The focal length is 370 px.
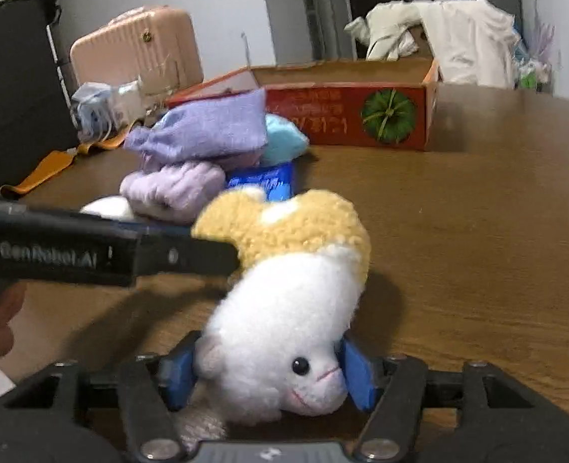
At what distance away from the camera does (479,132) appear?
40.0 cm

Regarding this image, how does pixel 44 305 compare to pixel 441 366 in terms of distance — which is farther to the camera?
pixel 44 305

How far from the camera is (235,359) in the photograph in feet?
0.381

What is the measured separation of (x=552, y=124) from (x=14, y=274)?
1.951 feet

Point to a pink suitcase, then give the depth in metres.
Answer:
[135,44], 0.723 metres

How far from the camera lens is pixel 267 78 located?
62.7 centimetres

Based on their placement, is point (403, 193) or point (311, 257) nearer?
point (311, 257)

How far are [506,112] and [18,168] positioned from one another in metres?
0.800

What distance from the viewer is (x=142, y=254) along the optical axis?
0.130 meters

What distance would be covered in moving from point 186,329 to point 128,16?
0.870 m

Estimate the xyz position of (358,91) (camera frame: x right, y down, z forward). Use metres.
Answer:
(0.076, -0.143, 0.360)

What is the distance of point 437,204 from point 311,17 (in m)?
3.879

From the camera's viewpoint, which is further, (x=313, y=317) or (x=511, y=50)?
(x=511, y=50)

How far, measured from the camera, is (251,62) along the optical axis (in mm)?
2915

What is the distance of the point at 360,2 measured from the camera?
4084 mm

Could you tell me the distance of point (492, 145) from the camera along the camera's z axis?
366mm

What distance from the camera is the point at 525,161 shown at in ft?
1.063

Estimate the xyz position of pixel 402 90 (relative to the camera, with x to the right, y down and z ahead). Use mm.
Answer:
(117, -140, 340)
